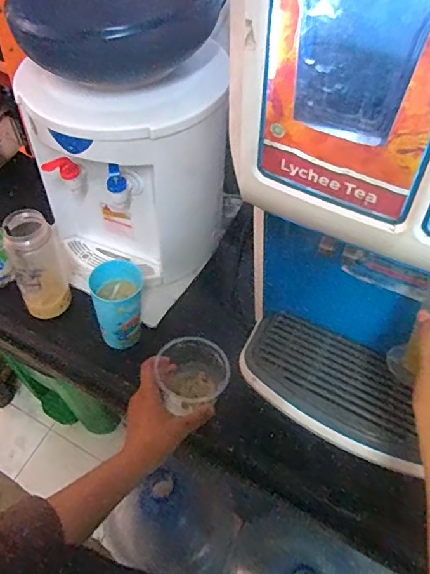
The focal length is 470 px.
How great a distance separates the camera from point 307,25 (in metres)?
0.26

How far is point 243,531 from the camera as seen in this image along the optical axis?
3.303 feet

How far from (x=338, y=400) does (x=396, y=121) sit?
1.299 ft

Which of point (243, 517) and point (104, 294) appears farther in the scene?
point (243, 517)

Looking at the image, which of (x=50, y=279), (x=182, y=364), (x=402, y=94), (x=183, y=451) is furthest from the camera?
(x=183, y=451)

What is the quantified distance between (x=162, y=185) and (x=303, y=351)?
284 millimetres

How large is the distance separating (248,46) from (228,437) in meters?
0.87

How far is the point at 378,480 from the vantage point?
1.00m

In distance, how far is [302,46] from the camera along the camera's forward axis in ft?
0.90

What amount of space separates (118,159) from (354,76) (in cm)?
38.0

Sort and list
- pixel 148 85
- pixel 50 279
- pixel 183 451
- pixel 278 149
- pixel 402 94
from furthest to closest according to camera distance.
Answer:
pixel 183 451
pixel 50 279
pixel 148 85
pixel 278 149
pixel 402 94

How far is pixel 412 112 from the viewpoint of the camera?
0.27m

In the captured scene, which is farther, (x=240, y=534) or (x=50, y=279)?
(x=240, y=534)

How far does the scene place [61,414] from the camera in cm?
147.4

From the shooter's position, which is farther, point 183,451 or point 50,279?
point 183,451

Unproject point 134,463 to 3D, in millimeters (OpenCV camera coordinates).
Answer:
(-88, 183, 529)

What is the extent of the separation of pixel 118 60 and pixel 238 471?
0.82 m

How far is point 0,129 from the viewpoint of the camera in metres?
0.96

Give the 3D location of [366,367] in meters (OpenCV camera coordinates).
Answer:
(0.177, 0.090, 0.603)

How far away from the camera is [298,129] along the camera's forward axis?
319 millimetres

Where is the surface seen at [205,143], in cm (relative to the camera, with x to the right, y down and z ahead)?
(-1.3, -19.0, 60.6)

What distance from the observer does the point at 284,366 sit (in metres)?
0.62

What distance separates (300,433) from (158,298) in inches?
17.81
